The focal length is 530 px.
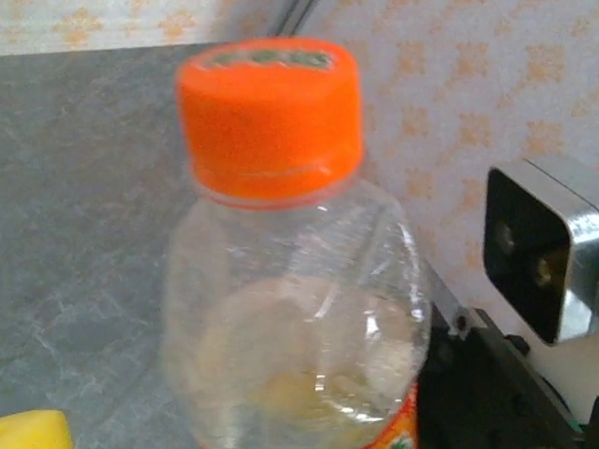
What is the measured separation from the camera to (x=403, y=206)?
2.746 feet

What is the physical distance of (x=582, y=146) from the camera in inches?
25.03

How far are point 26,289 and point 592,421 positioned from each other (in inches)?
18.76

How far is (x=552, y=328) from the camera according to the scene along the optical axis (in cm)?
14.3

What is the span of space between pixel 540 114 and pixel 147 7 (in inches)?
20.42

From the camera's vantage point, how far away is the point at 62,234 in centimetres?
51.3

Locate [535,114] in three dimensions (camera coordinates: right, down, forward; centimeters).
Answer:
(30.3, -14.2, 66.2)

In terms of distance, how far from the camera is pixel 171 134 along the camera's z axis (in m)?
0.658

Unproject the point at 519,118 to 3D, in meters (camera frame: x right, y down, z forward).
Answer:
(0.288, -0.139, 0.676)

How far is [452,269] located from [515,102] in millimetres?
271

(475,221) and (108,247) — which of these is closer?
(108,247)

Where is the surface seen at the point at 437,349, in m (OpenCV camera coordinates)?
(0.050, 0.045, 0.188)

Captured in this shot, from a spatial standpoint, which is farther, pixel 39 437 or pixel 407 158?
pixel 407 158

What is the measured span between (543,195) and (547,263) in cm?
1.8

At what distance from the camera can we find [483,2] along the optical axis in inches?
26.12

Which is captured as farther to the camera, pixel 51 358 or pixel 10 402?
pixel 51 358

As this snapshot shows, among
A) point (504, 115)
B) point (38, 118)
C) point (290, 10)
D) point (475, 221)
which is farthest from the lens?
point (290, 10)

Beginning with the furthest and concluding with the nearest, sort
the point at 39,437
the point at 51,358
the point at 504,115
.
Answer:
the point at 504,115 > the point at 51,358 > the point at 39,437

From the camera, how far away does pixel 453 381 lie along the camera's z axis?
182 millimetres

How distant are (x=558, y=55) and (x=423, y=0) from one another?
7.85 inches

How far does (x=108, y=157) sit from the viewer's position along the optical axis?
0.591m

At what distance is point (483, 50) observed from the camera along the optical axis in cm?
68.3
